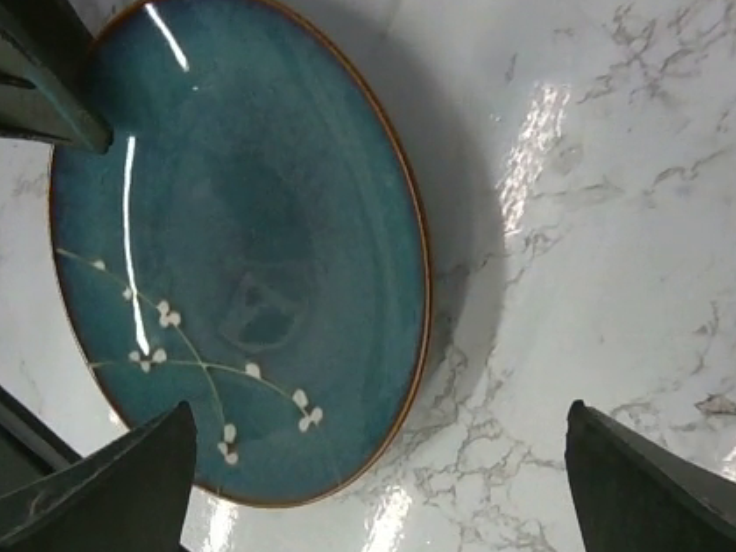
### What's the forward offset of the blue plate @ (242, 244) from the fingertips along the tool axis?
14.2 centimetres

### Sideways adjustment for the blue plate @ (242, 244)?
6.1 centimetres left

